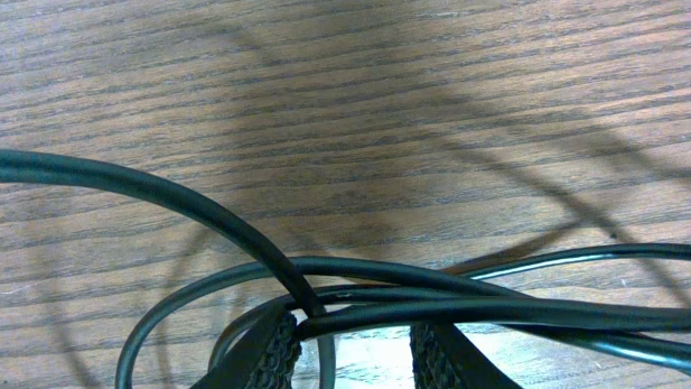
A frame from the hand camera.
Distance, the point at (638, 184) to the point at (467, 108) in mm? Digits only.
67
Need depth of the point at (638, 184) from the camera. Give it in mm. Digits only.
127
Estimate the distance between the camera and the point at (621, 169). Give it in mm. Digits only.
127
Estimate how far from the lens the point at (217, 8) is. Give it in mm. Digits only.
131
